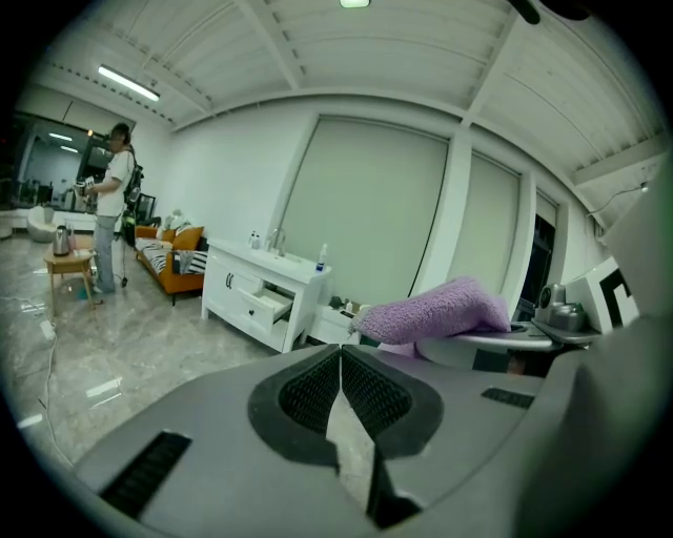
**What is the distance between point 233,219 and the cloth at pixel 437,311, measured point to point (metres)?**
~2.107 metres.

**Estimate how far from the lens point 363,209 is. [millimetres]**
~1532 millimetres.

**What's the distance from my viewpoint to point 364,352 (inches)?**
~3.7 inches.

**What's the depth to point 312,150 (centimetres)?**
~159.6 centimetres.

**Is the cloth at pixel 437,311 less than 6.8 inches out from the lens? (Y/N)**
Y.

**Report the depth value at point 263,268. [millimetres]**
~1048 millimetres.

